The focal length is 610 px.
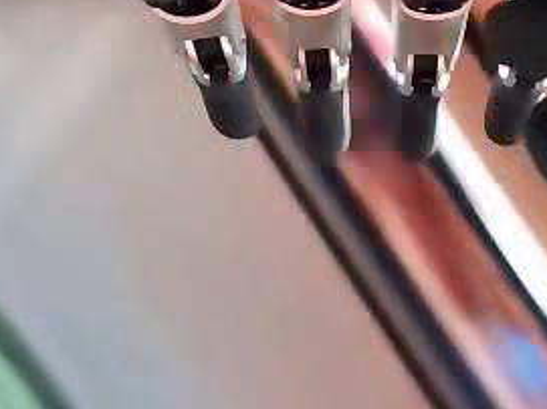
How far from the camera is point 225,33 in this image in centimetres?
16.0

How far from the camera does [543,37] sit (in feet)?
0.209

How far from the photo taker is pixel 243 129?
19.4 cm

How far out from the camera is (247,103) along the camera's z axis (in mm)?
188

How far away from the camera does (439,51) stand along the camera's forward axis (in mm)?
168
